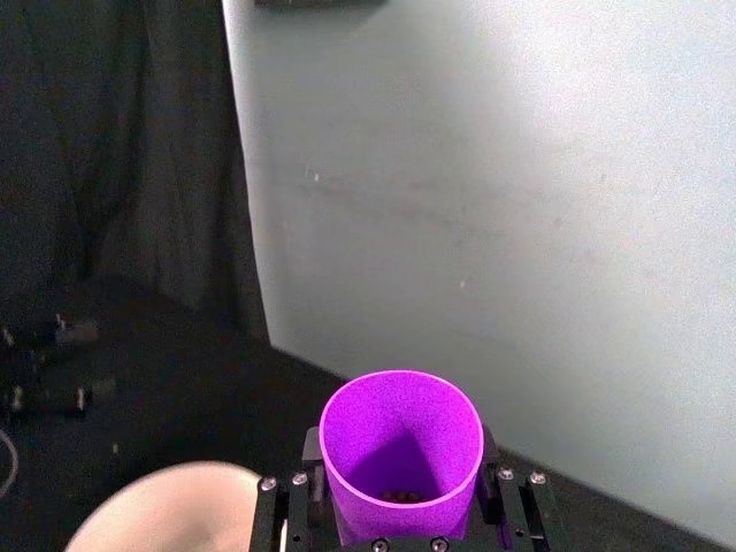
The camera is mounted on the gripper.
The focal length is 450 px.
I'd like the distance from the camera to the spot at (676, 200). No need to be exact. about 57 cm
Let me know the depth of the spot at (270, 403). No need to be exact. about 53 cm
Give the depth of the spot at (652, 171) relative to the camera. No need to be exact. about 57 cm
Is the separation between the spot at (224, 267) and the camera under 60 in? yep
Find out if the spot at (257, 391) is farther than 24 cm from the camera yep
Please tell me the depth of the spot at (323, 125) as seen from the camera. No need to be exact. about 83 cm
